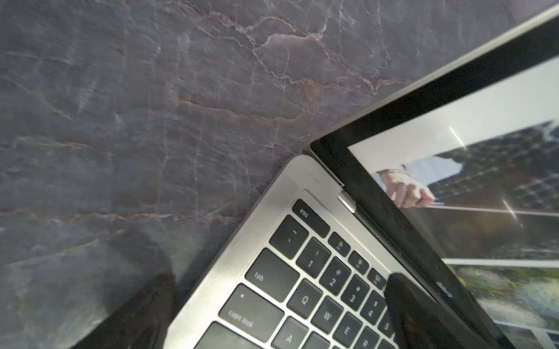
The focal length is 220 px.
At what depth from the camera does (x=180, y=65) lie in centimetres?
9.2

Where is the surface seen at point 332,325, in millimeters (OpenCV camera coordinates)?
(29, 78, 124)

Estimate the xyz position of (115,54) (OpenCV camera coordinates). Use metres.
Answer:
(-0.065, -0.045, 0.083)

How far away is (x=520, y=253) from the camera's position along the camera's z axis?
0.326ft

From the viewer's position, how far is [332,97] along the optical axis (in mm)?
123

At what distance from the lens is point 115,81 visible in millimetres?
84

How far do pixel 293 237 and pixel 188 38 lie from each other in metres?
0.100

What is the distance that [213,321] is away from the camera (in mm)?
101

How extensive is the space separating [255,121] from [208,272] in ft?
0.229

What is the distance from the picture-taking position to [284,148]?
0.115 m

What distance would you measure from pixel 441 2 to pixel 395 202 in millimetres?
146

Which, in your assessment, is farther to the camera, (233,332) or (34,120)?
(233,332)

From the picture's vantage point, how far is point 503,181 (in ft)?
0.256

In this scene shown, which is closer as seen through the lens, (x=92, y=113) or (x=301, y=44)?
(x=92, y=113)

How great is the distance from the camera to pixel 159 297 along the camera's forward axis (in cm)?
9.1

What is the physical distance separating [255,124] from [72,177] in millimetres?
76

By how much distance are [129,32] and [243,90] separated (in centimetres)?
4.9

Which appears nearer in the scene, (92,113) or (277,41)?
(92,113)

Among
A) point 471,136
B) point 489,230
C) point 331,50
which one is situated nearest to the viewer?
point 471,136

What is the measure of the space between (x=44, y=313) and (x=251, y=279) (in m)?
0.079

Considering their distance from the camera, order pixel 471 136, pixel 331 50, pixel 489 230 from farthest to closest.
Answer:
pixel 331 50
pixel 489 230
pixel 471 136

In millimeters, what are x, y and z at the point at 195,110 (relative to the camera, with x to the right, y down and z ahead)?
(-38, -27, 96)

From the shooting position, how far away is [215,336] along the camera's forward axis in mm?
102
